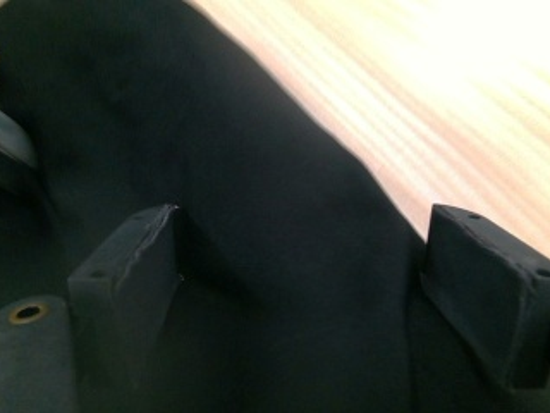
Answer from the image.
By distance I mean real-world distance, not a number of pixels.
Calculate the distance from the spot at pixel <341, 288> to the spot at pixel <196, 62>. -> 5.0 inches
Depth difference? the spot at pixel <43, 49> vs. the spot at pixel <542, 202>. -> 2.2 inches
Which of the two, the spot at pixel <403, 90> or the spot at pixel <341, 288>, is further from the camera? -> the spot at pixel <403, 90>
